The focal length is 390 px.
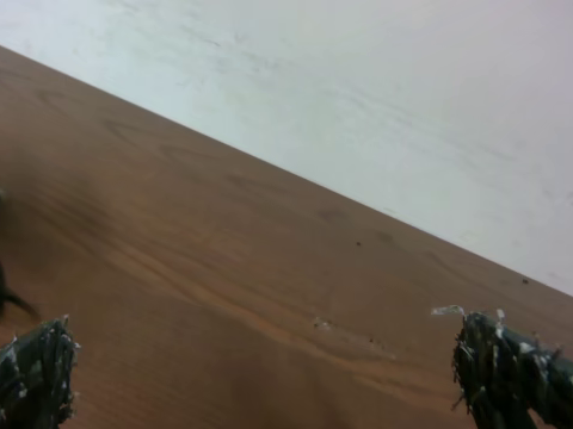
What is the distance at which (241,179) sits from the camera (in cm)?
53.8

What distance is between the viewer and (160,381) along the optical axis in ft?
0.821

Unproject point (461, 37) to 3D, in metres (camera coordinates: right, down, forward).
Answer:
(0.212, -0.217, 0.488)

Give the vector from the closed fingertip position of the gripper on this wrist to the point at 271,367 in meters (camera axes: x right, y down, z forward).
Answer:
(-0.004, 0.083, 0.202)

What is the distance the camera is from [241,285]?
35.9 centimetres

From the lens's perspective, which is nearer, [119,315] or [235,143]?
[119,315]

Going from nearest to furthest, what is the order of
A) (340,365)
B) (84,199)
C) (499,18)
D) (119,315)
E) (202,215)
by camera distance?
1. (119,315)
2. (340,365)
3. (84,199)
4. (202,215)
5. (499,18)

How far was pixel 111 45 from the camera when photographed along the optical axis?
1.874ft

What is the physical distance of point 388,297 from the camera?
0.438m

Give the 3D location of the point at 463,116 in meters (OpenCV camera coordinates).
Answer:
(0.230, -0.128, 0.522)

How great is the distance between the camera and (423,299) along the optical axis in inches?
18.19

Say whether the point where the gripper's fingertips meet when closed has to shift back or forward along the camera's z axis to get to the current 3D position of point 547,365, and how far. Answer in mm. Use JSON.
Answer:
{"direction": "back", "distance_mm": 23}

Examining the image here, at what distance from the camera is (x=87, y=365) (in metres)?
0.239

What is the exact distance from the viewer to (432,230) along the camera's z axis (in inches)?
23.46

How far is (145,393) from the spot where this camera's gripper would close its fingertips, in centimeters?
18.5

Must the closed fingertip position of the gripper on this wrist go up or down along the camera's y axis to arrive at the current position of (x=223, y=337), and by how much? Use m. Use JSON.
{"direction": "down", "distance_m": 0.063}

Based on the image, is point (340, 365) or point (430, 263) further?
point (430, 263)

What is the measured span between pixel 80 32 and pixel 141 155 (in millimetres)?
263

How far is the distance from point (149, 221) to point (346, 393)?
0.241 meters

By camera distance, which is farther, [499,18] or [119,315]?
[499,18]

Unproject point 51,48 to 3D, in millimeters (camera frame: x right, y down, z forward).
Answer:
(-379, -269, 592)

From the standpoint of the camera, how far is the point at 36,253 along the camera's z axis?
292 mm

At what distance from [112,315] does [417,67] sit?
459 mm

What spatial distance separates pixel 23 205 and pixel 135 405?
21.5 centimetres

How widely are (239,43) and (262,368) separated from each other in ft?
1.426

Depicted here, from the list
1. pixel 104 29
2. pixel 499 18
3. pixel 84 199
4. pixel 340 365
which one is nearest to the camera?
pixel 340 365

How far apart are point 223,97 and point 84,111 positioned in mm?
199
